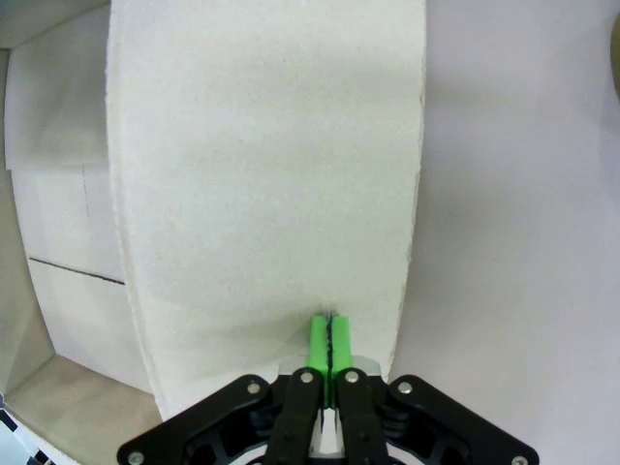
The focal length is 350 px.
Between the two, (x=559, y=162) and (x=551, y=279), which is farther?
(x=551, y=279)

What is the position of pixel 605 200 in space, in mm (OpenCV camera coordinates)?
(187, -26, 161)

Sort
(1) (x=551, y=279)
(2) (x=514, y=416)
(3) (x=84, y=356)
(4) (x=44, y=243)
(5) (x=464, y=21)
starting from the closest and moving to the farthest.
(5) (x=464, y=21), (1) (x=551, y=279), (2) (x=514, y=416), (4) (x=44, y=243), (3) (x=84, y=356)

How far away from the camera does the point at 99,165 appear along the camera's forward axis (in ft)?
0.724

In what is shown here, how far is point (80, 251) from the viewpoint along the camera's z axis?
9.91 inches

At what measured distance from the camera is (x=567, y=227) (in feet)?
0.569

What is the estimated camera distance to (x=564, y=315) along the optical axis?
19.1 cm

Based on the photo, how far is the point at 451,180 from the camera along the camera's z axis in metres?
0.182

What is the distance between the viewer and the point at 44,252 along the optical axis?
265 mm

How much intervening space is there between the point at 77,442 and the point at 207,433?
0.262 m

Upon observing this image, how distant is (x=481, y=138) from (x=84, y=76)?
0.275 metres

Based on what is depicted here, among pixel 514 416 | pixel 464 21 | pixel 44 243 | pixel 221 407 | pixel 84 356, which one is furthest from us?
pixel 84 356

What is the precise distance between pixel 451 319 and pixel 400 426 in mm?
133

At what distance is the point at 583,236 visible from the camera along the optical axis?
6.78 inches

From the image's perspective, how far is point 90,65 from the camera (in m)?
0.196

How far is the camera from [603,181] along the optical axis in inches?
6.24

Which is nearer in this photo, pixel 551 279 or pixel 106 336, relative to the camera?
pixel 551 279

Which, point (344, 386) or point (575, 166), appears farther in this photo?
point (575, 166)

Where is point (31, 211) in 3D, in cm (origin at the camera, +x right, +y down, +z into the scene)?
(-26.8, -2.8, 25.3)

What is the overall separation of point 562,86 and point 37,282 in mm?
474

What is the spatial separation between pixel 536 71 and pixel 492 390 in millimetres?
221

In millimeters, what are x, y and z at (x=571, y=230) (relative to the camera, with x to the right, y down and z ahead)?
(163, -7, 173)

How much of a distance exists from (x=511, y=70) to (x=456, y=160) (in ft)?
0.208
